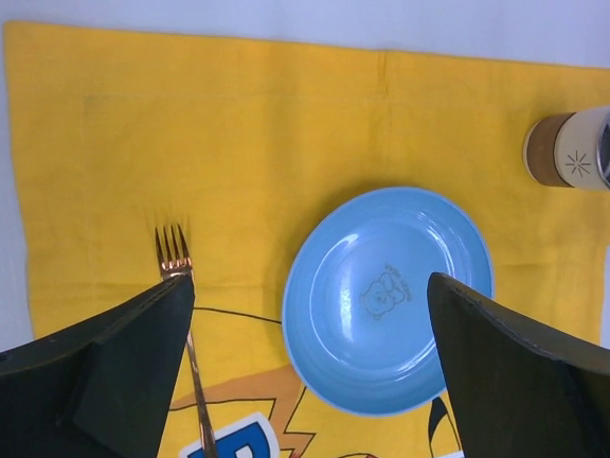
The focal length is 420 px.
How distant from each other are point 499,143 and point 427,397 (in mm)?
243

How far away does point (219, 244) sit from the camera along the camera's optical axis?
1.060ft

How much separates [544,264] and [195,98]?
14.67 inches

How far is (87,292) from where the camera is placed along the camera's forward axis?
11.80 inches

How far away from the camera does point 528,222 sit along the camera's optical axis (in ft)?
1.340

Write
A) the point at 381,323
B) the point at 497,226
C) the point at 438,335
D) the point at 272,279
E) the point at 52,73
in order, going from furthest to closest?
the point at 497,226, the point at 381,323, the point at 272,279, the point at 52,73, the point at 438,335

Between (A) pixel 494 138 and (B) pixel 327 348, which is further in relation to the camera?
(A) pixel 494 138

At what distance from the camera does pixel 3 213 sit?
279mm

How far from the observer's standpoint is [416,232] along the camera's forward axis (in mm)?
367

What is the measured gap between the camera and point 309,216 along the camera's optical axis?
0.341 meters

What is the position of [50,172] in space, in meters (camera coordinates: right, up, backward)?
(-0.176, 0.039, -0.283)

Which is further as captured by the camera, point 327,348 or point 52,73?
point 327,348

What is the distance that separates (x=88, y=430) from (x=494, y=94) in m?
0.402

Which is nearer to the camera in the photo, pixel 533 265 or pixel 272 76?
pixel 272 76

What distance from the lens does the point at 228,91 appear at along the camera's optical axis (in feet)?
1.016

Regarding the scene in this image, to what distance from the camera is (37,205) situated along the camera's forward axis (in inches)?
11.17

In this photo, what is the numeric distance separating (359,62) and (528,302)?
29.5 centimetres

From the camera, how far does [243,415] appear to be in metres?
0.348

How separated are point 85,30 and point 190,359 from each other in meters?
0.251

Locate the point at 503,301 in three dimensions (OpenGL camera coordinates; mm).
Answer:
(199, -73, -412)

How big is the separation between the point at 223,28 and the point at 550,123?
298 mm

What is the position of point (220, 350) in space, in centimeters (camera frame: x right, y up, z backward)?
(-6.8, -9.8, -33.5)

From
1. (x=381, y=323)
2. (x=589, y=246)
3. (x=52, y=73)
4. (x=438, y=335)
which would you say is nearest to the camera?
(x=438, y=335)
